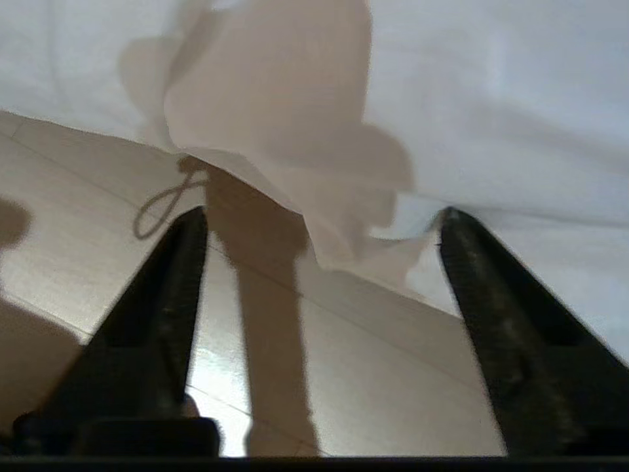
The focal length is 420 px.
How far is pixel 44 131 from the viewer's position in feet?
2.051

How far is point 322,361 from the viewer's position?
2.210ft

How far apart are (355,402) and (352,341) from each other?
9.7cm

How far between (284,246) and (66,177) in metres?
0.353

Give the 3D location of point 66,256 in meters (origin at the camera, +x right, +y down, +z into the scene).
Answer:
(-0.385, 0.032, 0.634)

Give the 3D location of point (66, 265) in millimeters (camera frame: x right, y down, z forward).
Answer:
(-385, 45, 634)

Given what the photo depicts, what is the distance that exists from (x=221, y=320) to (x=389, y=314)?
0.901ft

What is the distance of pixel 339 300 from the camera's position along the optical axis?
690 mm

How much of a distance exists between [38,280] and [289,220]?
400mm

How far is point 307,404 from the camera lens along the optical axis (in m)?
0.668

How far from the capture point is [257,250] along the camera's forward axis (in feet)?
2.201

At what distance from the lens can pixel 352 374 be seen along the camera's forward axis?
0.682 metres

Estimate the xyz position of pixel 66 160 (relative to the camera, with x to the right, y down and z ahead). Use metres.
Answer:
(-0.382, -0.116, 0.630)

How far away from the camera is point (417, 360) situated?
708 mm

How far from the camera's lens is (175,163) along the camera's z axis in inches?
25.93

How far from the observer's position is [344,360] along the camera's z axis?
68.1 centimetres

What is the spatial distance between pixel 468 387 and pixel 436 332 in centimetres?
10.9

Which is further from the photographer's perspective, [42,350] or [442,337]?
[442,337]

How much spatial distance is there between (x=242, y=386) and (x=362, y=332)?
0.688 ft
